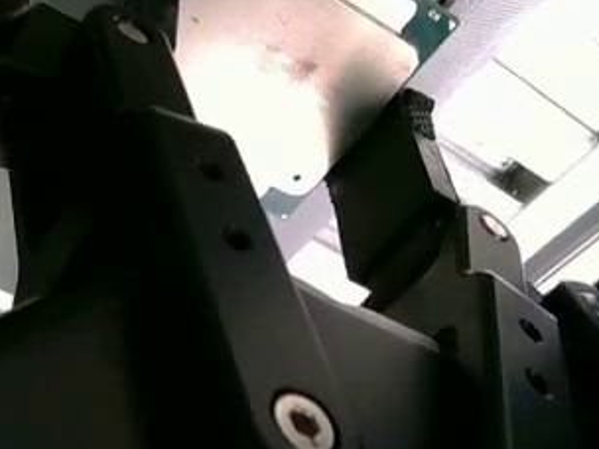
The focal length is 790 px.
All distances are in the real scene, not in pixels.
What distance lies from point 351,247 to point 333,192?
1.7cm

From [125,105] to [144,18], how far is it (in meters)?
0.032

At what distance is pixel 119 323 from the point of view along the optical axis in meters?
0.079

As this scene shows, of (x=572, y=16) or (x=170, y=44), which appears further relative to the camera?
(x=572, y=16)

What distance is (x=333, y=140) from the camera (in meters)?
0.162

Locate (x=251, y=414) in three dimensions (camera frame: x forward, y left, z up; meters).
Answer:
(0.067, 0.004, -0.016)

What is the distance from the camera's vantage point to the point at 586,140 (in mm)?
197

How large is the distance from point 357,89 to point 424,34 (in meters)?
0.016

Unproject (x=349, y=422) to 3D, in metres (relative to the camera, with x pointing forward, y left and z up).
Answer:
(0.074, -0.005, -0.018)

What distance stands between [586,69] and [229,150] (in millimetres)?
116

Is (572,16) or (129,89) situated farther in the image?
(572,16)

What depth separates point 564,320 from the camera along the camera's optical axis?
126mm

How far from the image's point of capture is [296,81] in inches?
6.01

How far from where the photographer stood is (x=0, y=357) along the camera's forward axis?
0.068 meters

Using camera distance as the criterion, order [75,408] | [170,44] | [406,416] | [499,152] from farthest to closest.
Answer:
[499,152], [170,44], [406,416], [75,408]

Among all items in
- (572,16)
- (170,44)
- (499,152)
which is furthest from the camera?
(499,152)

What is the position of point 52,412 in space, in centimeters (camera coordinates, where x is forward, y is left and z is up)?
(6.6, 2.2, -1.6)

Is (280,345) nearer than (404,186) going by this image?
Yes

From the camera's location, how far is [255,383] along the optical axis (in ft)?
0.229

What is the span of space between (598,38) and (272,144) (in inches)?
3.10

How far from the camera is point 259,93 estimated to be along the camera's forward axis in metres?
0.152

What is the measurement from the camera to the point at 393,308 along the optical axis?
13.3cm

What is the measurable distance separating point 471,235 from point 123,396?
0.074 meters
